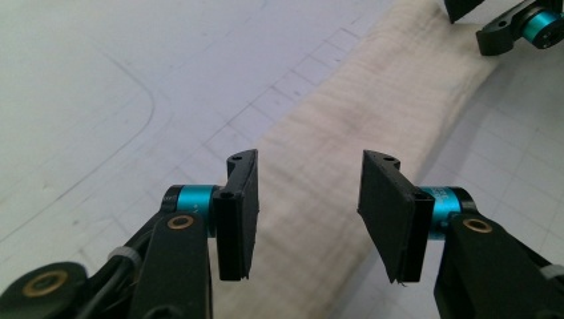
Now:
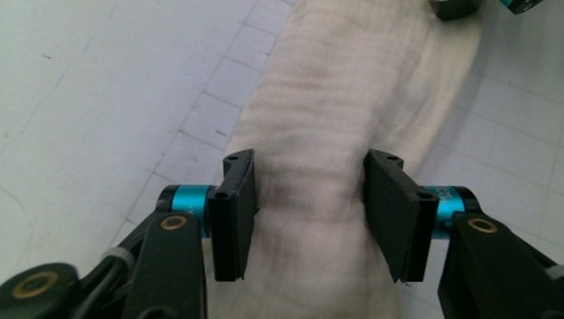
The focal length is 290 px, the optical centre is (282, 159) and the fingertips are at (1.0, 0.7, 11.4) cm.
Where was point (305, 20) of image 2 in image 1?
[375, 41]
